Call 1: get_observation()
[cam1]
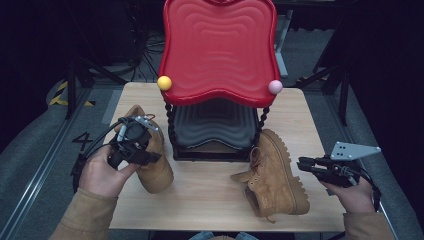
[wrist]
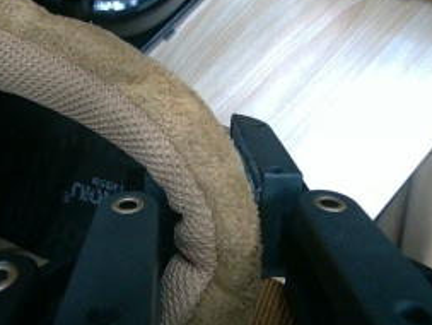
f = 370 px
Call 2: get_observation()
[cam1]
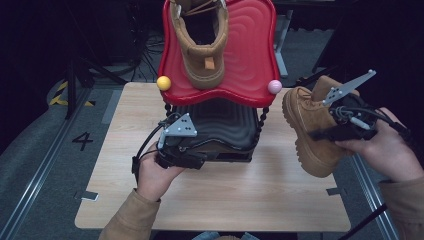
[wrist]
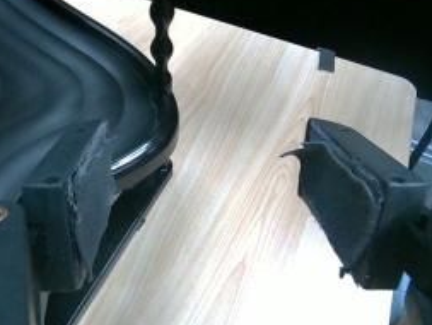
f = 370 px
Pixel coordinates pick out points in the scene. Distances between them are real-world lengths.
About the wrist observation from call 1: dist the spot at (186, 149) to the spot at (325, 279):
4 cm
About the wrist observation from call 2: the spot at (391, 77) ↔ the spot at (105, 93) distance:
39 cm
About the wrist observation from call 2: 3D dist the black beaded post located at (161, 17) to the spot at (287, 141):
22 cm
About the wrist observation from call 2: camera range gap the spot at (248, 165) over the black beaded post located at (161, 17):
16 cm
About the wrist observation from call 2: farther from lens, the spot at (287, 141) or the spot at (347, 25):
the spot at (347, 25)
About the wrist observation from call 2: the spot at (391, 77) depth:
50 cm
